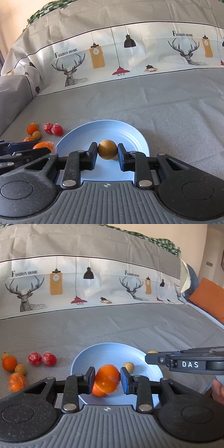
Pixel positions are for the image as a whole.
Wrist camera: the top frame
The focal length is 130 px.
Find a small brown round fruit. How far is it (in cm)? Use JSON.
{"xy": [107, 149], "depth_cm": 13.4}
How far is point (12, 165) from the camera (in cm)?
10.2
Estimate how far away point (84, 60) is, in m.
0.592
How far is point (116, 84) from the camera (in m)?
0.486
